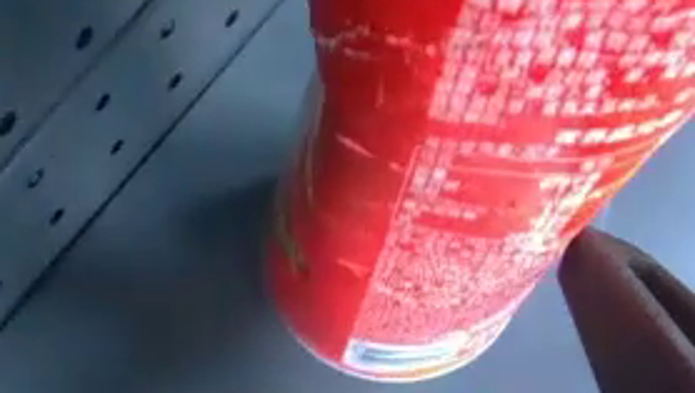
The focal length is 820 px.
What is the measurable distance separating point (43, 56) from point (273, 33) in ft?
0.336

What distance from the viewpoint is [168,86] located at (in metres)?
0.212

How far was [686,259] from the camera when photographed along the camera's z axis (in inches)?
9.60

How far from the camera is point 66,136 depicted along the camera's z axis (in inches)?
6.99

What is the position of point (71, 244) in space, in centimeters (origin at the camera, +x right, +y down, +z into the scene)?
(-7.4, 1.2, 21.1)

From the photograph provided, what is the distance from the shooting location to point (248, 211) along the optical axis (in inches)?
8.85

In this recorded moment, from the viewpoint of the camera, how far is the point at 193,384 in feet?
0.669

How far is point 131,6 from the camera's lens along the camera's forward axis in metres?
0.172

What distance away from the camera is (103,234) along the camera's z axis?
214 mm

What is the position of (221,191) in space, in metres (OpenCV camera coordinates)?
(-0.035, -0.002, 0.225)

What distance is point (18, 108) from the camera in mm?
154

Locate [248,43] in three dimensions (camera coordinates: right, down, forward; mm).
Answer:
(-29, -44, 244)

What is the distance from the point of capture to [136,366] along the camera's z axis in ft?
0.665
